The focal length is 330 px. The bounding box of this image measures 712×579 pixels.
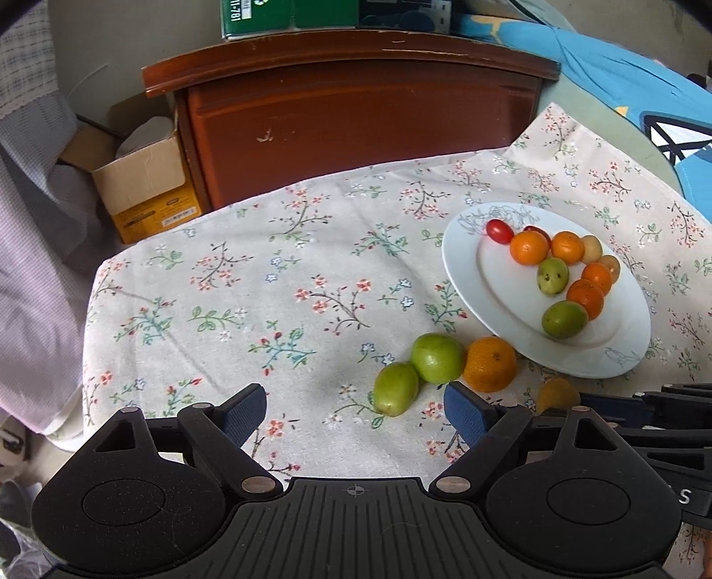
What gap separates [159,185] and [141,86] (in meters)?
0.328

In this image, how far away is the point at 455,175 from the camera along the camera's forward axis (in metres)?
0.366

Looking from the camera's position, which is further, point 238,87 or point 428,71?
point 428,71

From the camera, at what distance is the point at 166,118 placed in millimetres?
436

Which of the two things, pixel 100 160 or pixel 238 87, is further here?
pixel 100 160

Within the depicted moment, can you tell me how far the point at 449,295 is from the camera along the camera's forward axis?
0.242 meters

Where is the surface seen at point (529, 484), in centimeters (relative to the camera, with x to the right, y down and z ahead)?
(3.5, 3.6, 5.4)

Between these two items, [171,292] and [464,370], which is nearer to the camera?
[464,370]

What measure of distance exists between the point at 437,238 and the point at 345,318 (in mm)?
120

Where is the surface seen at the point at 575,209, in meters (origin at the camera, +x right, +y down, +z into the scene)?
(0.265, -0.119, 0.328)

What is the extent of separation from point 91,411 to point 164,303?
10.5 cm

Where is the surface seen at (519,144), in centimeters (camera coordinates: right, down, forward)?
(23.0, -23.0, 38.9)

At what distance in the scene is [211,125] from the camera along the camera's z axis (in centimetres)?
24.2

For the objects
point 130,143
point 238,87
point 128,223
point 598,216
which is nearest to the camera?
point 238,87

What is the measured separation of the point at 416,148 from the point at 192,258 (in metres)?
0.273

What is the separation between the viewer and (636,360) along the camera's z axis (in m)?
0.181

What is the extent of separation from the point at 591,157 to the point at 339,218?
0.340 m

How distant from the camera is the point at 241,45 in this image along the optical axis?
0.189m

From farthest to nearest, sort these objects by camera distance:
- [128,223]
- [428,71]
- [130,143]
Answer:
1. [130,143]
2. [128,223]
3. [428,71]

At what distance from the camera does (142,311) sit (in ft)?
0.745

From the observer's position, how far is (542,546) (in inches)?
1.48

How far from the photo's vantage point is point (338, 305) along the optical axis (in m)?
0.236

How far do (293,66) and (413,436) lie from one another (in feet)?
0.985
